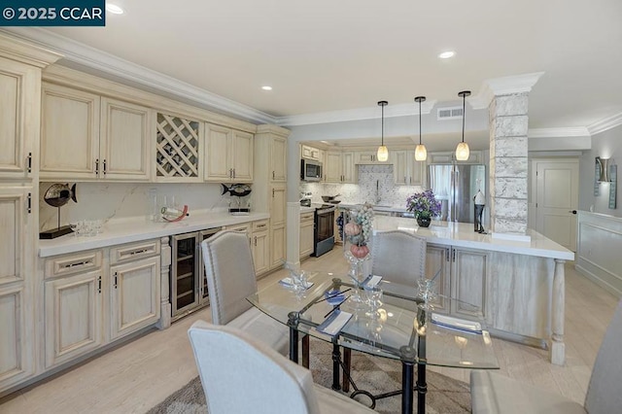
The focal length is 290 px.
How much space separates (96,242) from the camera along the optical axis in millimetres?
2338

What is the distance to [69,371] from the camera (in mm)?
2264

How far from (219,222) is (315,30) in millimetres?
2299

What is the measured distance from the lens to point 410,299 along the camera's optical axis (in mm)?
1970

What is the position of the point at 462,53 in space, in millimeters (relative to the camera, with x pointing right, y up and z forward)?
(1218, 1234, 2377)

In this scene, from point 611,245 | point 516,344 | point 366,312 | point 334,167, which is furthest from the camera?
point 334,167

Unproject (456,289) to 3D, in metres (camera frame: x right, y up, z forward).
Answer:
(1.44, -0.81, 2.93)

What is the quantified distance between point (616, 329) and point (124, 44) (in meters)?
3.38

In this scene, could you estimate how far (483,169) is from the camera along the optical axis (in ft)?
17.1

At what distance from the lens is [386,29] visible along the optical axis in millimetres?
2039

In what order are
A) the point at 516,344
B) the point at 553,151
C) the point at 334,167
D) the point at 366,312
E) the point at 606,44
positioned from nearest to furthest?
the point at 366,312 → the point at 606,44 → the point at 516,344 → the point at 553,151 → the point at 334,167

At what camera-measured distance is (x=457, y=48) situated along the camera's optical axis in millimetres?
2281

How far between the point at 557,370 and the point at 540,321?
42 centimetres

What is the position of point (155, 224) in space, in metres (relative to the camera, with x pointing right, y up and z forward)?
(-1.67, -0.19, 3.17)

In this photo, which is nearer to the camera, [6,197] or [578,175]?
[6,197]

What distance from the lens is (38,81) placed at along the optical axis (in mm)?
2035

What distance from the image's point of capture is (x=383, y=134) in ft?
13.3

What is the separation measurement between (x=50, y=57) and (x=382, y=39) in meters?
2.34

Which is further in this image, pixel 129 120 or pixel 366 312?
pixel 129 120

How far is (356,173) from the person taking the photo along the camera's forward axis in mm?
6902

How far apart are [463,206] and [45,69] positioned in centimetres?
576

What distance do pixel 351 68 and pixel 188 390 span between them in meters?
2.90

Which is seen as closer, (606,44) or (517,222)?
(606,44)
